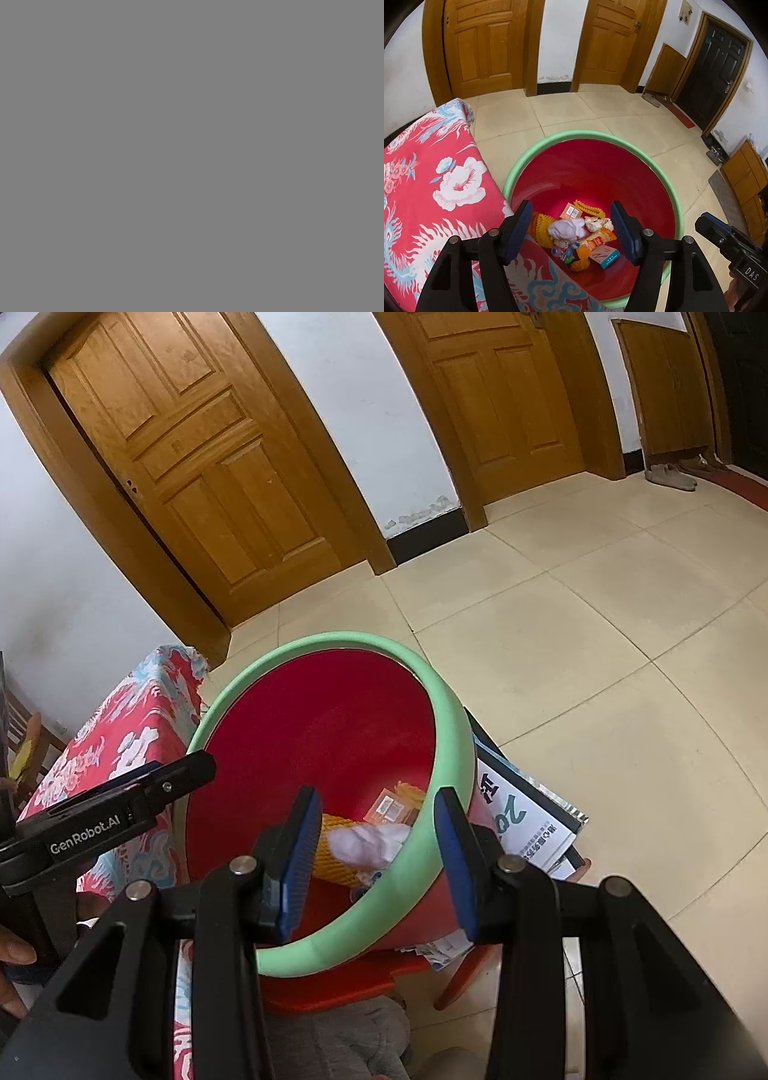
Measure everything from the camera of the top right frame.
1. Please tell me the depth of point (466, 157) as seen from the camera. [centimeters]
~14.3 centimeters.
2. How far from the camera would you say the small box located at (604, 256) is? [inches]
~10.5 inches.
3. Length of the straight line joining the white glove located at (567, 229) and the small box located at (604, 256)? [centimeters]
~10.3 centimeters.
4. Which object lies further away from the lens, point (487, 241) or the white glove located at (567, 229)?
The white glove located at (567, 229).
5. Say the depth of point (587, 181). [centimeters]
~31.7 centimeters.
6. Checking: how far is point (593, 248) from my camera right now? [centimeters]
~32.0 centimeters.
